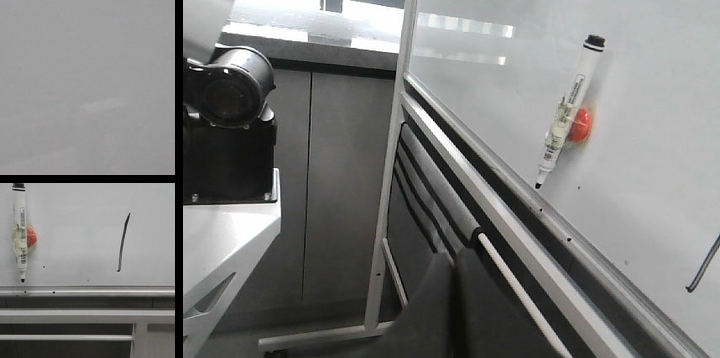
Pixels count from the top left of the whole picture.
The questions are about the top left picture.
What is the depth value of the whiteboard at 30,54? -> In camera coordinates, the whiteboard at 30,54 has a depth of 19.0 centimeters.
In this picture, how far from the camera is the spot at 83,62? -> The camera depth at the spot at 83,62 is 20.4 centimeters.
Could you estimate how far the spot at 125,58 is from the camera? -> The estimated depth of the spot at 125,58 from the camera is 21.7 centimeters.
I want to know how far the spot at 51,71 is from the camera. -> The spot at 51,71 is at a depth of 19.6 centimeters.
